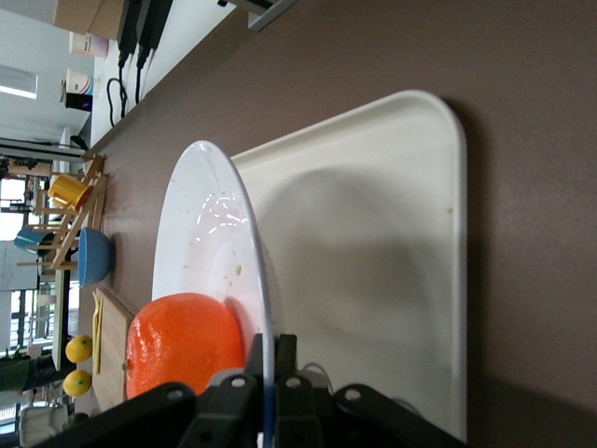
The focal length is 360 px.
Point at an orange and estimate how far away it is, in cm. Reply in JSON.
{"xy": [185, 338], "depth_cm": 18.4}
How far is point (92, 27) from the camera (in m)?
0.873
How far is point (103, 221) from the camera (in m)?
0.898
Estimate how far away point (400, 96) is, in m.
0.182
